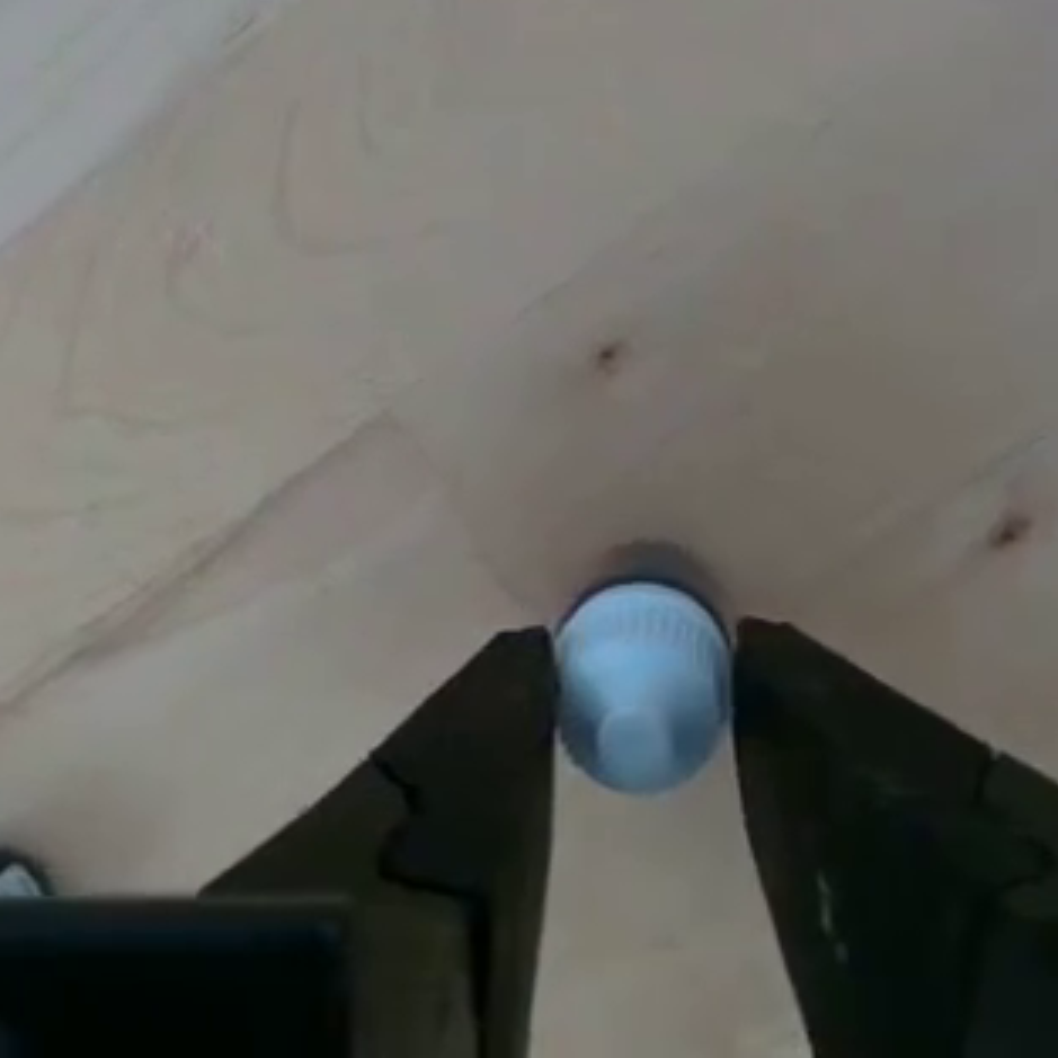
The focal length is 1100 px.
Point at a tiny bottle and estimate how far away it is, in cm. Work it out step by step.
Position in the image: (643, 674)
Opposite edges: (642, 583), (642, 792)
Apparent span = 792 - 583 = 209 px
Physical span ≈ 2.0 cm
Distance from the camera = focal length · physical span / apparent span = 1100 · 2.0 / 209 = 10.5 cm
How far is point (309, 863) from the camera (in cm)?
6.1
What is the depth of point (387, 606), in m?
0.138
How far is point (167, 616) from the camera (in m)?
0.143
